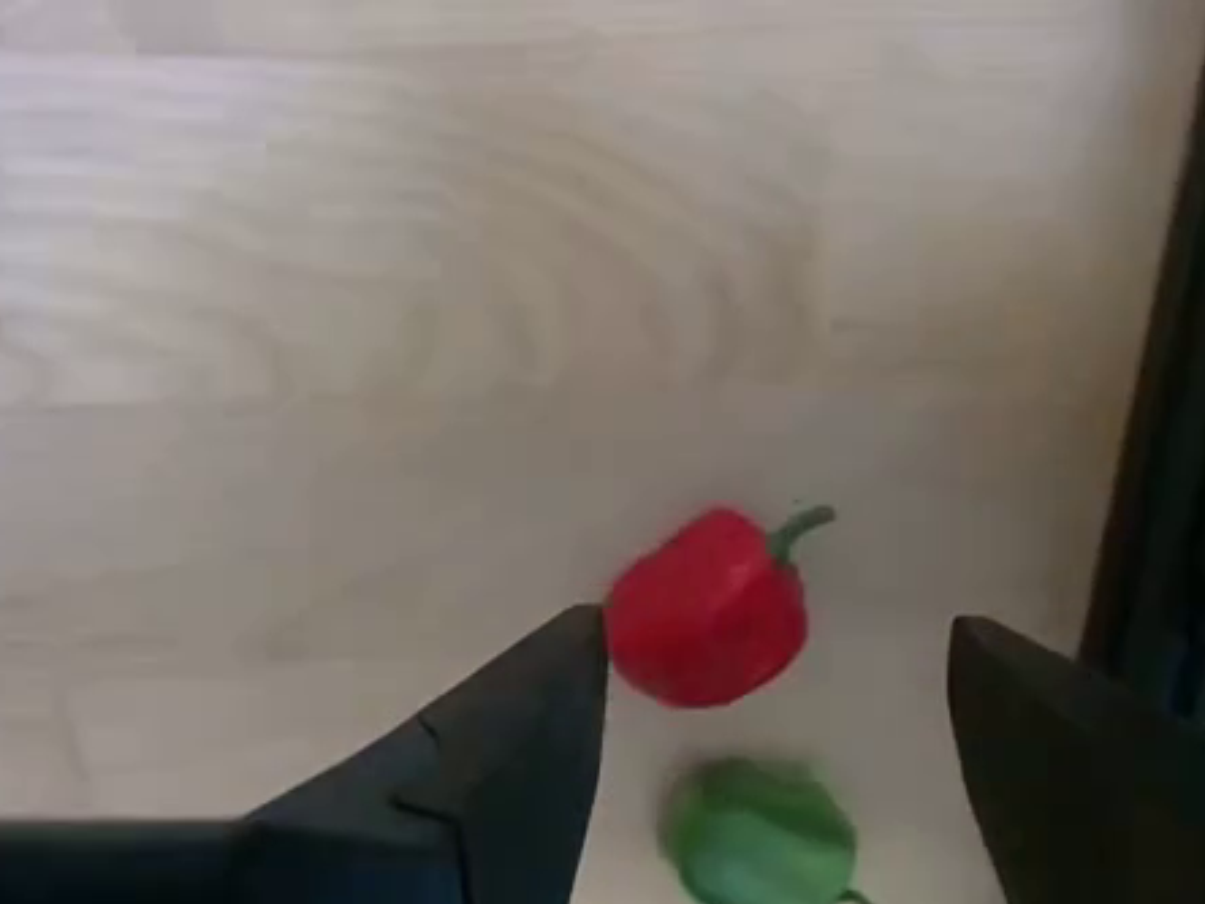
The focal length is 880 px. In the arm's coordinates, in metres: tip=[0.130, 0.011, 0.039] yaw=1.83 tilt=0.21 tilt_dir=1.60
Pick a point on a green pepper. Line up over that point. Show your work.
Green pepper: pixel (758, 826)
Spot straight below the gripper: (713, 495)
Gap right in the picture ≈ 0.006 m
Gap up in the picture ≈ -0.060 m
Picture right, in the arm's axes = (cos(yaw), sin(yaw)) = (cos(1.83), sin(1.83)) = (-0.256, 0.967)
Picture up, in the arm's axes = (-sin(yaw), cos(yaw)) = (-0.967, -0.256)
Move = gap right * picture right + gap up * picture up = 0.006 * (-0.256, 0.967) + (-0.060) * (-0.967, -0.256) = (0.056, 0.021) m
Target = tip + move = (0.130, 0.011) + (0.056, 0.021) = (0.186, 0.032) m
Distance to move = sqrt(0.056^2 + 0.021^2) = 0.060 m
Lined up before the move (within 0.02 m)? 0.060 >= 0.02, so no
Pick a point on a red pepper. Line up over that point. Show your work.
Red pepper: pixel (704, 609)
Spot straight below the gripper: (713, 495)
Gap right in the picture ≈ -0.005 m
Gap up in the picture ≈ -0.013 m
Picture right, in the arm's axes = (cos(yaw), sin(yaw)) = (cos(1.83), sin(1.83)) = (-0.256, 0.967)
Picture up, in the arm's axes = (-sin(yaw), cos(yaw)) = (-0.967, -0.256)
Move = gap right * picture right + gap up * picture up = -0.005 * (-0.256, 0.967) + (-0.013) * (-0.967, -0.256) = (0.014, -0.002) m
Target = tip + move = (0.130, 0.011) + (0.014, -0.002) = (0.144, 0.009) m
Distance to move = sqrt(0.014^2 + (-0.002)^2) = 0.014 m
Lined up before the move (within 0.02 m)? 0.014 < 0.02, so yes
